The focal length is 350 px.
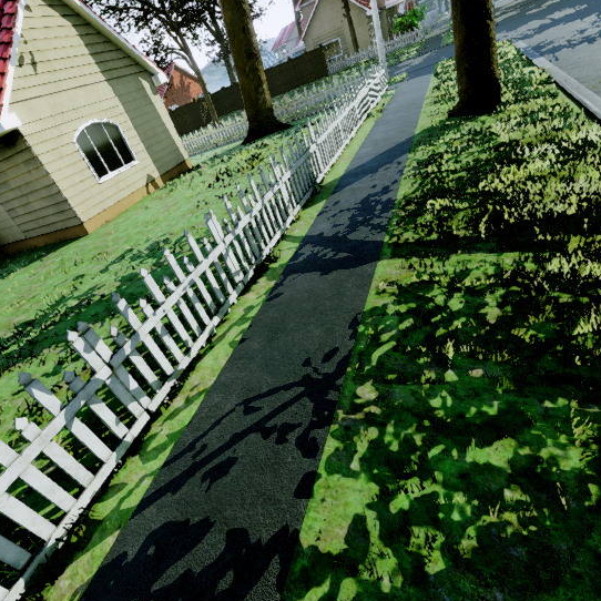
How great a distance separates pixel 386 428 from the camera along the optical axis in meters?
2.43

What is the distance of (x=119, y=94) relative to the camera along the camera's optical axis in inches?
460

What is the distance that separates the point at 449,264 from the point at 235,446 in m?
2.71

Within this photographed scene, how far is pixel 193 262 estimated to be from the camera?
579cm

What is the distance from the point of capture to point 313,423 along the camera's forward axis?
260cm

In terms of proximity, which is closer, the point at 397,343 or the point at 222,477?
the point at 222,477

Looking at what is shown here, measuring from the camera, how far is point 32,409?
3.68 metres

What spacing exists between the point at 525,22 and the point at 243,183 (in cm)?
1870

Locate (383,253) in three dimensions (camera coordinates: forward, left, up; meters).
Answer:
(4.30, -0.97, 0.56)

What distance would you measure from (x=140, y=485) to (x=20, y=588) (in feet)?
2.76

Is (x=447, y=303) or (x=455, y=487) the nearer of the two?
(x=455, y=487)

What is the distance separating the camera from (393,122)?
966 centimetres

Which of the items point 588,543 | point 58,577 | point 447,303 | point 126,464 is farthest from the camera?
point 447,303

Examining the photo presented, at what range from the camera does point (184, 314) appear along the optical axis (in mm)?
3560

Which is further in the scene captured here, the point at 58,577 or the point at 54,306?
the point at 54,306

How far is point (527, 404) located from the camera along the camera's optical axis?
2.32 metres

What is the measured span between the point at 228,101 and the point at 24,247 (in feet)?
99.4

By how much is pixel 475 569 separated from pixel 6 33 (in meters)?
13.3

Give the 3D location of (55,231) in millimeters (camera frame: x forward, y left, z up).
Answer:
(10815, 7775, 2191)

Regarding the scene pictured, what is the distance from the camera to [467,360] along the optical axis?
8.88ft

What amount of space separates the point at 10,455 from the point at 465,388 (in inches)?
118

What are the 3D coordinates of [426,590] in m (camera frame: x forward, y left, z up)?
(1.69, -0.59, -1.37)

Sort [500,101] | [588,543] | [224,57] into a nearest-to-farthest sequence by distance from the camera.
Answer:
1. [588,543]
2. [500,101]
3. [224,57]
